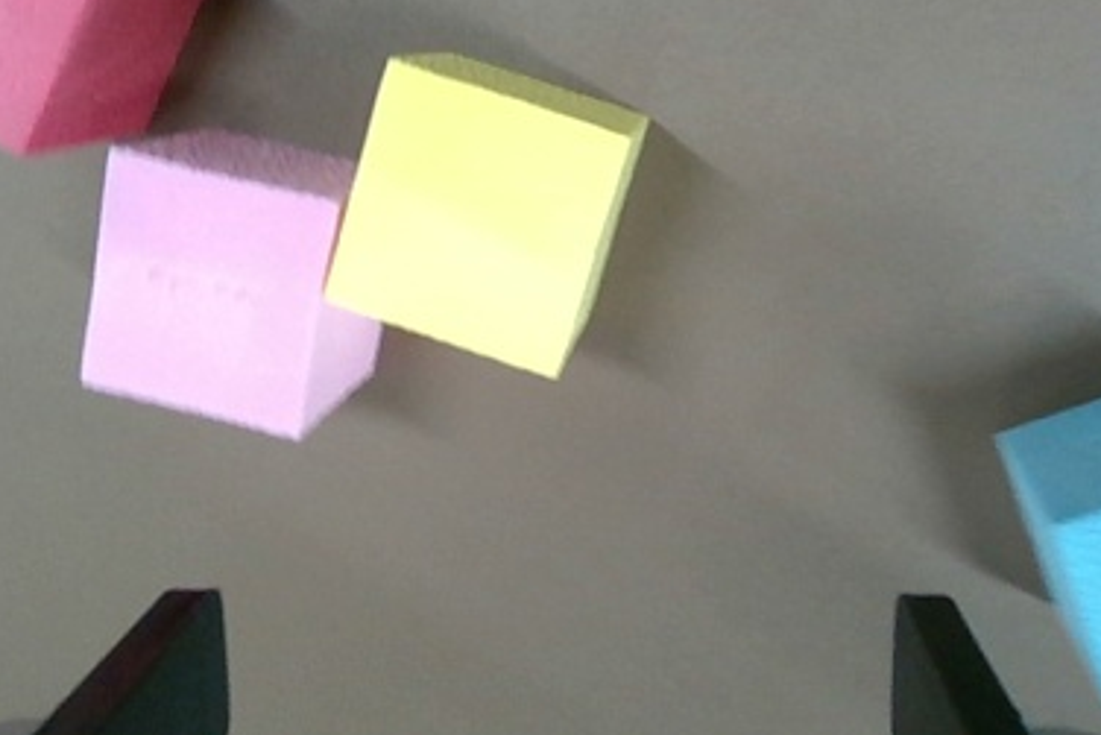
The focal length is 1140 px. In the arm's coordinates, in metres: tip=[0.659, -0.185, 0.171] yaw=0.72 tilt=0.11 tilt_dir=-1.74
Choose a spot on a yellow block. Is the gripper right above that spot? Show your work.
Yellow block: pixel (490, 218)
Going straight down, the gripper lands at: (643, 348)
Offset right in the picture ≈ -0.032 m
Offset up in the picture ≈ 0.048 m
Picture right, in the arm's axes = (cos(yaw), sin(yaw)) = (cos(0.72), sin(0.72)) = (0.752, 0.659)
Picture up, in the arm's axes = (-sin(yaw), cos(yaw)) = (-0.659, 0.752)
Move = offset right * picture right + offset up * picture up = -0.032 * (0.752, 0.659) + 0.048 * (-0.659, 0.752) = (-0.056, 0.015) m
New position = tip + move = (0.659, -0.185) + (-0.056, 0.015) = (0.603, -0.170) m
Distance to move = sqrt((-0.056)^2 + 0.015^2) = 0.058 m
Lined up (within 0.02 m)? 0.058 >= 0.02, so no
